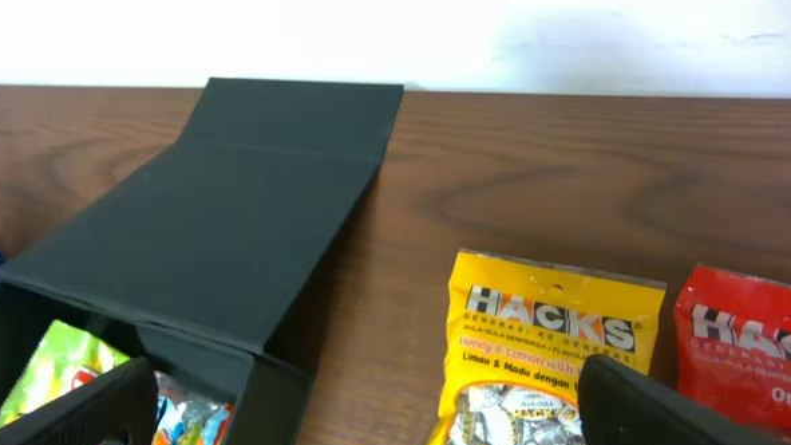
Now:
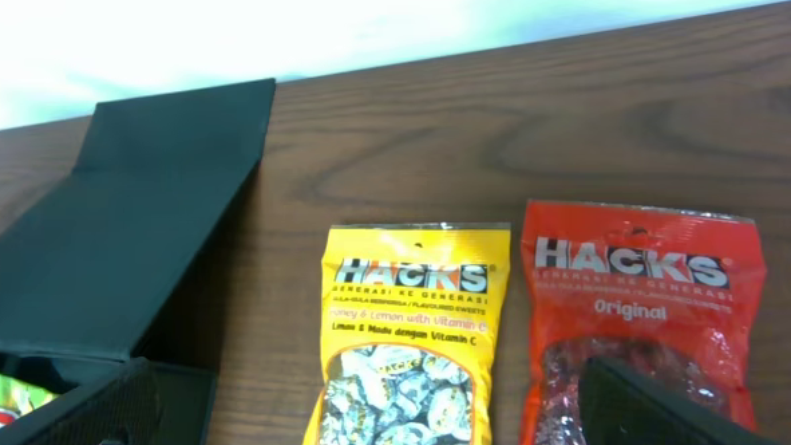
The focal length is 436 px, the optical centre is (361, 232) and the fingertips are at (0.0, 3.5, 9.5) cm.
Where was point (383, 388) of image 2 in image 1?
[512, 432]
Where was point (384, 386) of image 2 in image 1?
[514, 430]
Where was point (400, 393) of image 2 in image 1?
[534, 442]
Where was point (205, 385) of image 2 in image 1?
[301, 388]
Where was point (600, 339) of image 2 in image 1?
[779, 433]
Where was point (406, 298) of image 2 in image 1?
[545, 341]
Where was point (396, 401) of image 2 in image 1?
out of view
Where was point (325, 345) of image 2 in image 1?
[453, 374]
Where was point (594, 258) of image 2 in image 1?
[763, 339]
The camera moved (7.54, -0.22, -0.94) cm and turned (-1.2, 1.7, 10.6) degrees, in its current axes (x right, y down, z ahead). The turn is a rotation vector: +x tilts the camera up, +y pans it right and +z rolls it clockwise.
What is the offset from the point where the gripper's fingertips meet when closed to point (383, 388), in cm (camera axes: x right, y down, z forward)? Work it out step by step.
Match in image 1: (512, 432)
Lens distortion: small
Corrected for the turn = (512, 432) rotated by (1.2, -1.7, -10.6) degrees = (529, 390)
Parallax in x = 529 - 383 = 146 px
Pixels from centre = 529 - 361 = 168 px
Depth = (focal length × move right - pixels from centre × move ahead) / parallax = (436 × 7.54 - 168 × (-0.94)) / 146 = (3287.44 - (-157.92)) / 146 = 3445.36 / 146 = 23.6 cm
Right of the camera = (x - centre x) × depth / focal length = (383 - 361) × 23.6 / 436 = 1.2 cm
Down from the camera = (y - centre y) × depth / focal length = (388 - 232) × 23.6 / 436 = 8.4 cm
Offset = (right, down, depth) - fingertips = (1.2, 8.4, 23.6) - (0.0, 3.5, 9.5) = (1.2, 4.9, 14.1) cm
Between the fingers? no
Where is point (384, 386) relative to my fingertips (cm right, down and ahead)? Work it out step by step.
Match in image 1: (514, 430)
Lens distortion: small
Corrected for the turn = (514, 430) rotated by (1.2, -1.7, -10.6) degrees = (531, 387)
Parallax in x = 531 - 384 = 147 px
Pixels from centre = 531 - 361 = 170 px
Depth = (focal length × move right - pixels from centre × move ahead) / parallax = (436 × 7.54 - 170 × (-0.94)) / 147 = (3287.44 - (-159.8)) / 147 = 3447.24 / 147 = 23.5 cm
Right of the camera = (x - centre x) × depth / focal length = (384 - 361) × 23.5 / 436 = 1.2 cm
Down from the camera = (y - centre y) × depth / focal length = (386 - 232) × 23.5 / 436 = 8.3 cm
Offset = (right, down, depth) - fingertips = (1.2, 8.3, 23.5) - (0.0, 3.5, 9.5) = (1.2, 4.8, 14.0) cm
Between the fingers? no
